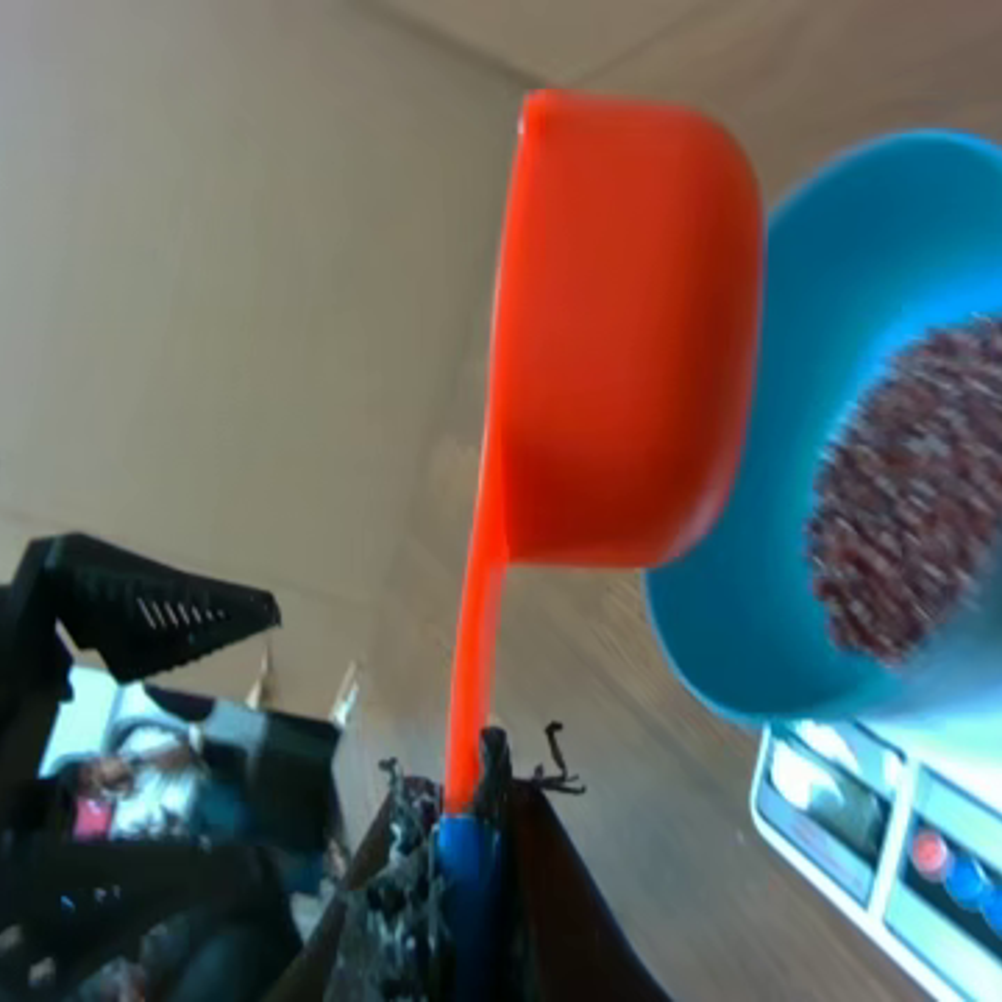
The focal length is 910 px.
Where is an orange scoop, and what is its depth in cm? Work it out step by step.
Position in the image: (627, 276)
Opposite edges: (486, 449), (729, 476)
Size in the image = √((729 - 486)² + (476 - 449)²) = 244 px
Physical size ≈ 2.9 cm
Distance from the camera = focal length × physical size / size in the image = 910 × 2.9 / 244 = 10.8 cm
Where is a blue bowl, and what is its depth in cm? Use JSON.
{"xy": [925, 235], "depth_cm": 27.1}
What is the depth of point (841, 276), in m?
0.299
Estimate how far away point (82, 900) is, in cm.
24.1
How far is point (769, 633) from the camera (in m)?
0.303
